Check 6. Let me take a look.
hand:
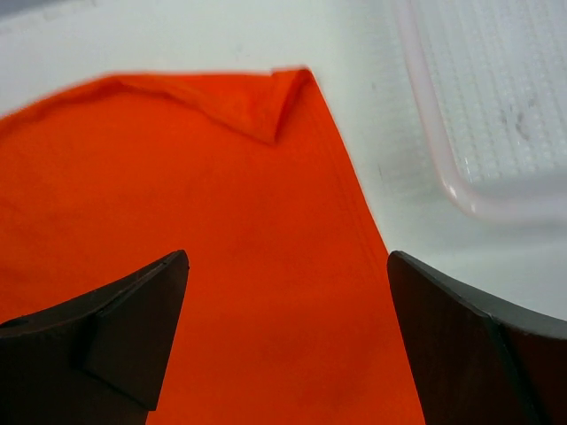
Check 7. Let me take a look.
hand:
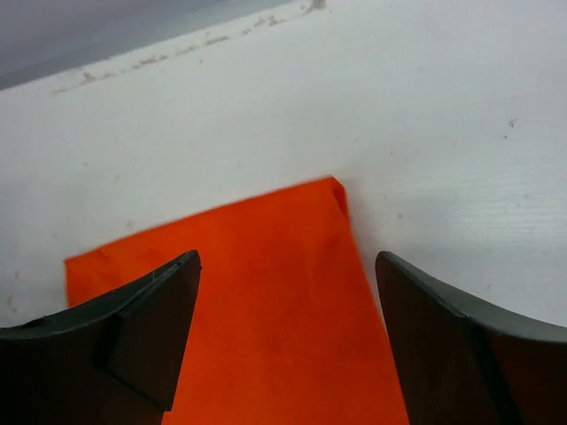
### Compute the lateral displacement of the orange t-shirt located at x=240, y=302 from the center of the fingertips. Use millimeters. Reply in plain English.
The left/right gap between the gripper fingers and the orange t-shirt located at x=240, y=302 measures 37mm to the left.

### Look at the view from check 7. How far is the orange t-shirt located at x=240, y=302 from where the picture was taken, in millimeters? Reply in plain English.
Measured from the camera, the orange t-shirt located at x=240, y=302 is 265mm away.

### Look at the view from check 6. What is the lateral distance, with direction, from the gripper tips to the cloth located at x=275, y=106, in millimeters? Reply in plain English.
The sideways correction needed to align the end effector with the cloth located at x=275, y=106 is 14mm to the left.

